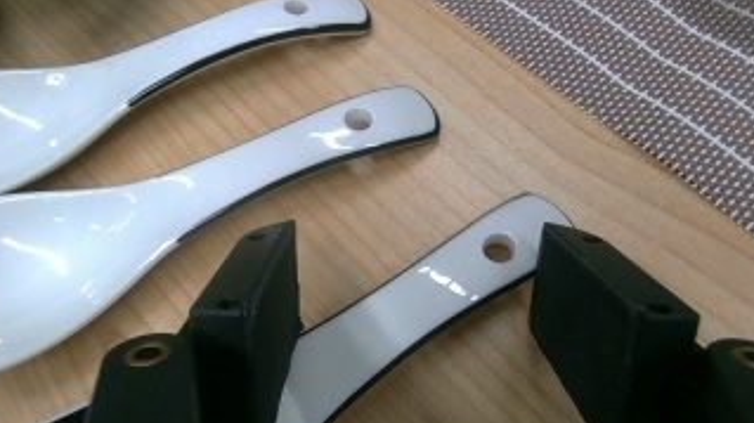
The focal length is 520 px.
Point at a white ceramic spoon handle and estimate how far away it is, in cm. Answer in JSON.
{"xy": [315, 10], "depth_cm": 13.9}
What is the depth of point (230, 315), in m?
0.07
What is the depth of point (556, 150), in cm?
12.5
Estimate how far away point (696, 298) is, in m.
0.11
